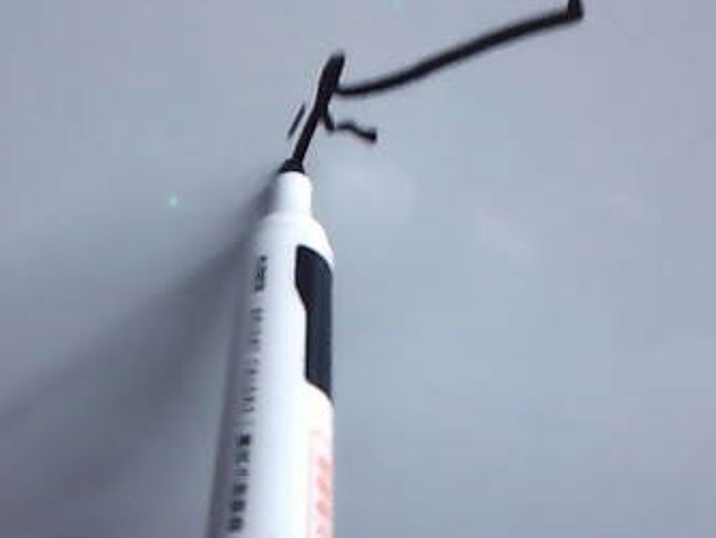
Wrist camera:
(1) So how far away from us is pixel (406, 106) in this picture in inches? Reply in plain English.
Solution: It's 6.7 inches away.
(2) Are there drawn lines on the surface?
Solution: Yes, there are drawn lines on the surface.
(3) What distance separates pixel (380, 457) from pixel (318, 489) in inches? Reply in plain English.
Solution: My estimate is 2.8 inches.
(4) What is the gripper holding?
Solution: Can't tell; no gripper is visible
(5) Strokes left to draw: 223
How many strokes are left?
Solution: 223 strokes
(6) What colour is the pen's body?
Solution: Mostly white
